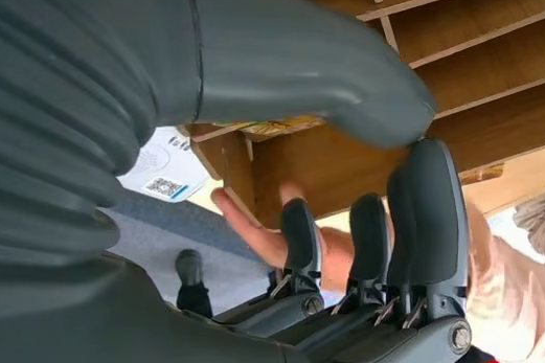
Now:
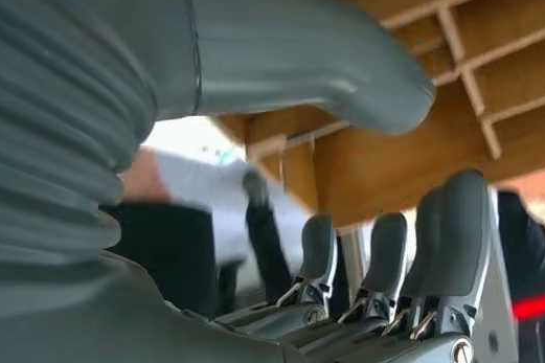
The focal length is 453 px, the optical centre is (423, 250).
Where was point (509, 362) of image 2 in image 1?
out of view
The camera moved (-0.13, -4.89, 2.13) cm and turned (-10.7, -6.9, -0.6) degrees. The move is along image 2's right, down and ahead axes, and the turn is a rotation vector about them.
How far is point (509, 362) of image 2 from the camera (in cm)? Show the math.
Match in image 1: out of view, so can't triangulate
Depth by eye ~ 102.9 cm
